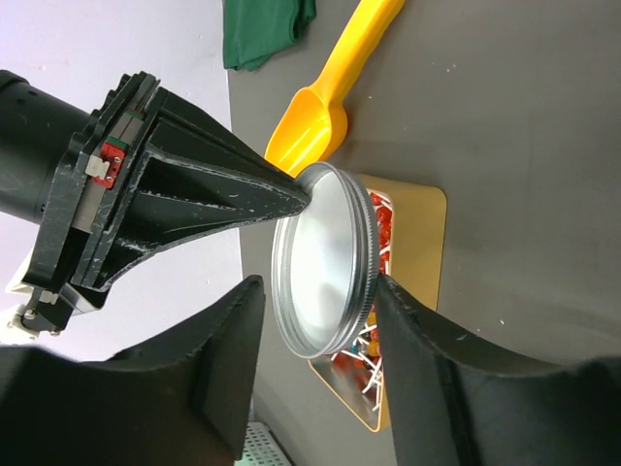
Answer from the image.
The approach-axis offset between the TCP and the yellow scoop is 22.7 cm.
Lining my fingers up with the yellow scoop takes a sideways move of 0.7 cm left.
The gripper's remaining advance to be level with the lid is 2.7 cm.
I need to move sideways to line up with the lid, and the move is 0.4 cm right.
